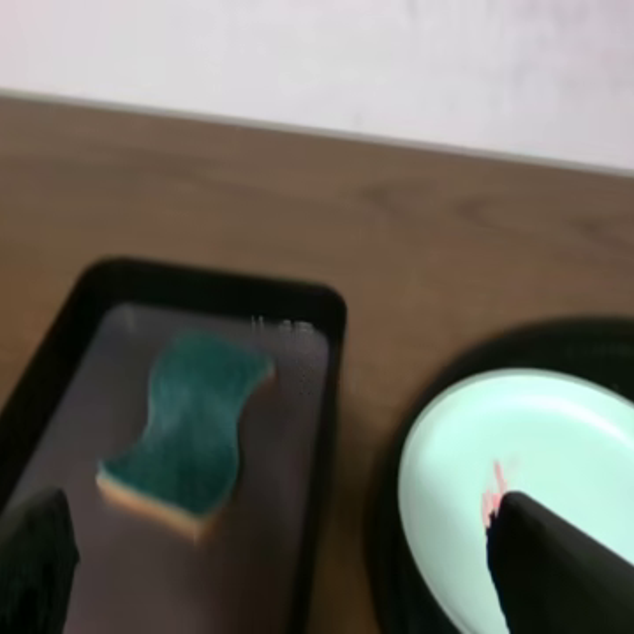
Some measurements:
Hit the green sponge sideways toward the nearest side edge of the frame. Which way is that, right or left?
Left
If I add a logo on one half, which half makes it overlap the green sponge, left or right?
Left
